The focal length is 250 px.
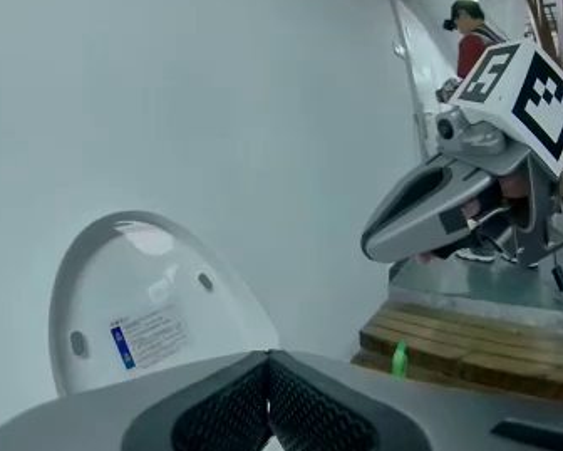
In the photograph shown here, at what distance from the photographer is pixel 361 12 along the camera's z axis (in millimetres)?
1218

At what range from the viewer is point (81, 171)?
0.411 meters

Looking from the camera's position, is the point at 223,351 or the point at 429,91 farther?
the point at 429,91

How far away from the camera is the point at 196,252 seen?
508 mm

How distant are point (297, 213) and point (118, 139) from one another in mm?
574

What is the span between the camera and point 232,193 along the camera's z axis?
0.665 m

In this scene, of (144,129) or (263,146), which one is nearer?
(144,129)

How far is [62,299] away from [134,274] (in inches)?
5.28

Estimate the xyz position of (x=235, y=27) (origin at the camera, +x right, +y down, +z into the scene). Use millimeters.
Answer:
(-134, -604, 646)

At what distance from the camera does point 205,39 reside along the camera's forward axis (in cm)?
58.3

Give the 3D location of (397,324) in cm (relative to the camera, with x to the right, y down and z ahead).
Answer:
(60.9, 51.5, 121.6)

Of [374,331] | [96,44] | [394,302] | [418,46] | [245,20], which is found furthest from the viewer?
[418,46]

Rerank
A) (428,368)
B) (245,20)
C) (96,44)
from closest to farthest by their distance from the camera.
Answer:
(96,44) < (245,20) < (428,368)

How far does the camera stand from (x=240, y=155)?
68.1 centimetres

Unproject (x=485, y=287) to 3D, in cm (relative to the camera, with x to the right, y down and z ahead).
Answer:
(113.0, 34.4, 118.1)

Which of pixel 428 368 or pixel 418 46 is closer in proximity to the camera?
pixel 428 368

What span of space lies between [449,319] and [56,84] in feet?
5.592

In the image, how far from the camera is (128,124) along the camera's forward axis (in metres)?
0.470

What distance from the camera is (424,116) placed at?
1.906 meters

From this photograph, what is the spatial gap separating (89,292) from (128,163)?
0.903 feet

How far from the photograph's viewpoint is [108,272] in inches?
15.25

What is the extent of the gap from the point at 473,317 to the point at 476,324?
2.09 inches

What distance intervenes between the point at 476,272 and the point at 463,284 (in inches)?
7.05
